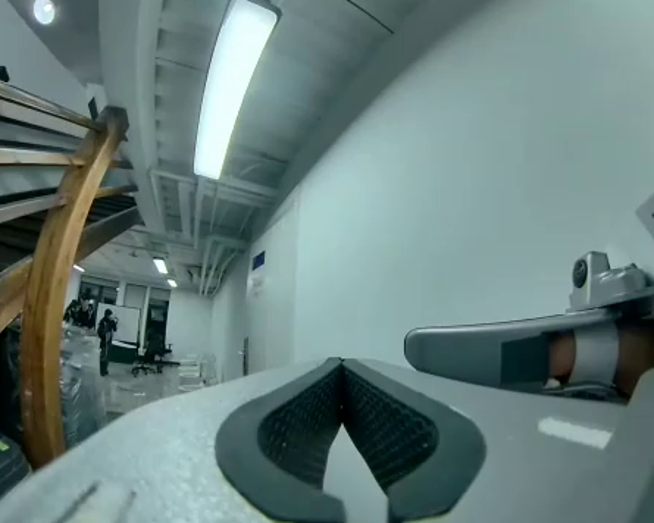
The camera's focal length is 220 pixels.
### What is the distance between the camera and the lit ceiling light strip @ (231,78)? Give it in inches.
The camera is 29.2 in from the lit ceiling light strip @ (231,78).

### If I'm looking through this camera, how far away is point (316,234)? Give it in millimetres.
Its depth is about 1060 mm.

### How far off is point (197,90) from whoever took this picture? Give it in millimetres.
Approximately 1000 mm.

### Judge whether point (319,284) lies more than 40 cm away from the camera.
Yes.

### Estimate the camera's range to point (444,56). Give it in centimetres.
The camera is 51.2 cm from point (444,56).

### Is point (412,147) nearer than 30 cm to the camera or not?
No.

